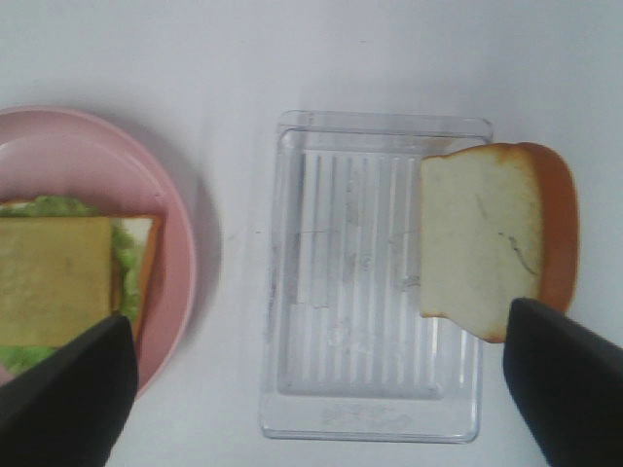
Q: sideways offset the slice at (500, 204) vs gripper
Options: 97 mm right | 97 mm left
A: 97 mm right
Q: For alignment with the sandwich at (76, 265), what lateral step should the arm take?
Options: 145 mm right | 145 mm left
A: 145 mm left
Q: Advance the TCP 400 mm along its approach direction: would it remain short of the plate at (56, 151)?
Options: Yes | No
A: No
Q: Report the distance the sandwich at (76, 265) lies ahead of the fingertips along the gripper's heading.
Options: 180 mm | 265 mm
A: 180 mm
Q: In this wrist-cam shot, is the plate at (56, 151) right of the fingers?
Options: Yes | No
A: No
